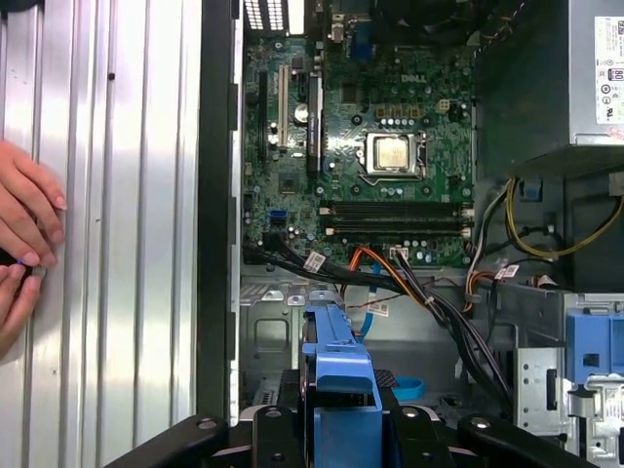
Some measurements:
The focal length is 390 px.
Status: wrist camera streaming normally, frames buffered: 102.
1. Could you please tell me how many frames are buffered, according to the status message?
102 frames
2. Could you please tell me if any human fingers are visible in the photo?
Yes, there are human fingers at the left side.
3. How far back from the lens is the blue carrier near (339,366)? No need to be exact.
approx. 127 mm
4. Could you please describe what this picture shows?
A gripper holding a blue plastic part is positioned over an open desktop computer case with a green circuit board and cables inside, while a person's hands rest on a ridged metal surface to the left.
